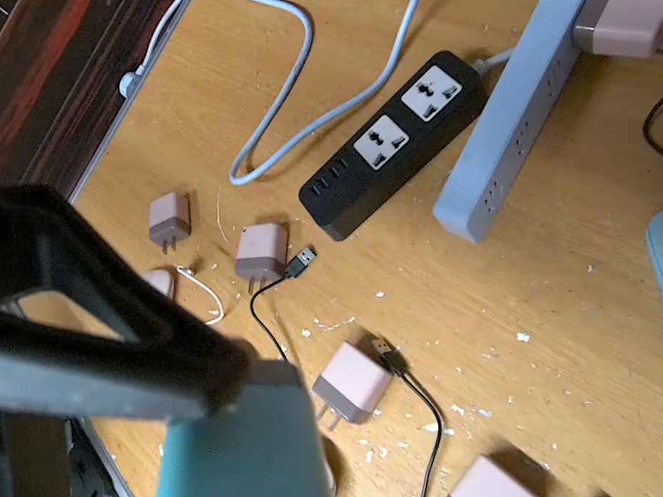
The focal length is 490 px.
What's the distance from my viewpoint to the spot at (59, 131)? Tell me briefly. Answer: 66.4cm from the camera.
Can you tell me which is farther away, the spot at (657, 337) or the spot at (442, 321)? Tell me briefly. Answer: The spot at (442, 321), I'd say.
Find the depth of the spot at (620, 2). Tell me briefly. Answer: Roughly 35.8cm from the viewpoint.
